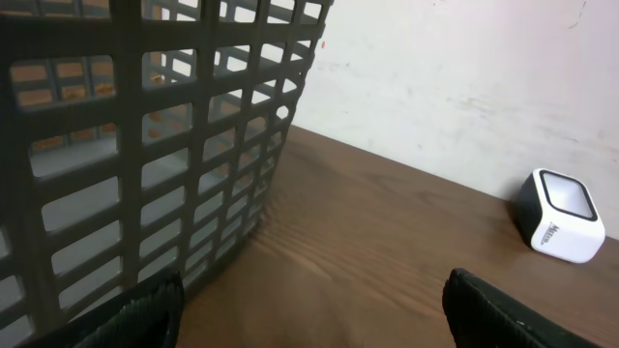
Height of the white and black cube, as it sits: 0.08 m
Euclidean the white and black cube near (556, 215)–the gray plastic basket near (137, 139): 0.52 m
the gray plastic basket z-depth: 0.12 m
